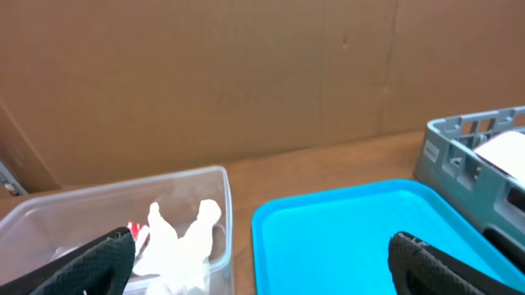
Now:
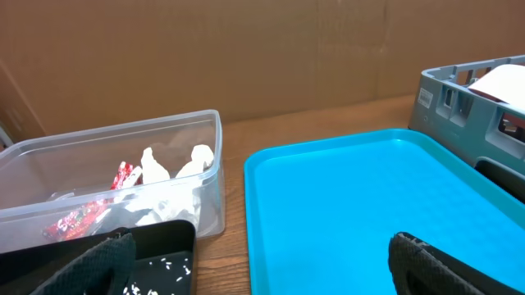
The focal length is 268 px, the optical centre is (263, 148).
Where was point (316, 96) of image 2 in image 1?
[320, 134]
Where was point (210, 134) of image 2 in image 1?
[218, 189]
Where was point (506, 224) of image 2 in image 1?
out of view
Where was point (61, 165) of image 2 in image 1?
[67, 220]
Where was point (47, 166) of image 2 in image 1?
[52, 223]
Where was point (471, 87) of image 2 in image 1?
[478, 151]
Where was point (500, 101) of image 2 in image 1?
[508, 174]
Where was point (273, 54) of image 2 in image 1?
[278, 96]
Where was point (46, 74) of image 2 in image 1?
[48, 117]
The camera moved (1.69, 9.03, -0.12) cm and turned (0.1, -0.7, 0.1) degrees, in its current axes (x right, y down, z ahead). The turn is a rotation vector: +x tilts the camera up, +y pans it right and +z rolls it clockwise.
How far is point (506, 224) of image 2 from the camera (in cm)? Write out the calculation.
Match in image 1: out of view, so can't triangulate
Depth ≈ 28.4 cm
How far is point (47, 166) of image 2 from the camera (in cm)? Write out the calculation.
Match in image 1: (52, 223)
Lens distortion: small
Without the rotation = (52, 223) rotated by (-0.1, 0.7, -0.1) degrees = (57, 223)
Parallax in y = 223 - 166 = 57 px
Pixels from centre = 223 - 148 = 75 px
Depth = (focal length × move down - pixels from centre × move ahead) / parallax = (268 × 9.03 - 75 × (-0.12)) / 57 = (2420.04 - (-9)) / 57 = 2429.04 / 57 = 42.6 cm
